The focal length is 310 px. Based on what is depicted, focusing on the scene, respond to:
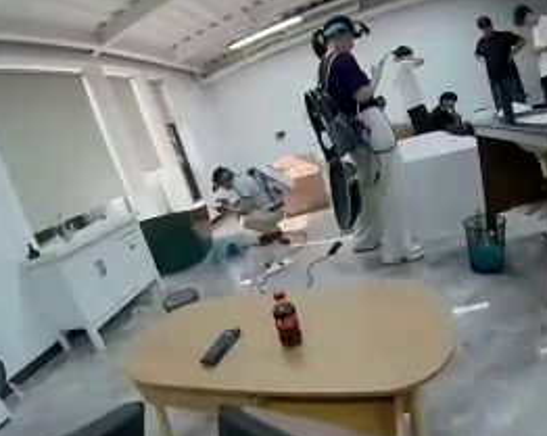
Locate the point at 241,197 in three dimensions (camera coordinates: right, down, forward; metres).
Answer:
(-0.307, -0.207, 3.091)

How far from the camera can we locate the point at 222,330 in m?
0.98

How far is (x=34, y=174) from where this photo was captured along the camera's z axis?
2.26m

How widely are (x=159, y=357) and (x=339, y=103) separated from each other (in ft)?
5.56

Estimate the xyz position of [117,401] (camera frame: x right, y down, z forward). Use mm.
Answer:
(-760, 953, 1316)

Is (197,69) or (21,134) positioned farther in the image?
(197,69)

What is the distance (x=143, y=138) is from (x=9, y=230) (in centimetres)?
255.7

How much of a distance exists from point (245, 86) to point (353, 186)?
4.08 meters

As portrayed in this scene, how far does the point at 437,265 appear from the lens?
1.96m

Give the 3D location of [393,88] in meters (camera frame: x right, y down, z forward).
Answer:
(2.085, -2.178, 5.372)

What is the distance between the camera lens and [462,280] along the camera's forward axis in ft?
5.67

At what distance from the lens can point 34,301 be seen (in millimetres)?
1857

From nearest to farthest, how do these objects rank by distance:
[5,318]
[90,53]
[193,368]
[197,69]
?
[193,368], [5,318], [90,53], [197,69]

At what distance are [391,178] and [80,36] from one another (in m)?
3.32

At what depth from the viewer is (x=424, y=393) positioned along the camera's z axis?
1.08m

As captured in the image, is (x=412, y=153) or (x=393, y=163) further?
(x=412, y=153)

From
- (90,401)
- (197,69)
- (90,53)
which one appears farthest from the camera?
(197,69)

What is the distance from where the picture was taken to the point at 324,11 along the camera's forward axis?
15.794 feet

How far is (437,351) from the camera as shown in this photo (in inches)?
26.78

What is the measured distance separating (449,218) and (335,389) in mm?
2078

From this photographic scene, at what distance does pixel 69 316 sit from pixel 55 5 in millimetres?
2800

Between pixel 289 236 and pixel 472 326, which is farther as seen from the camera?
pixel 289 236

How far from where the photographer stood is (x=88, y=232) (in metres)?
2.15
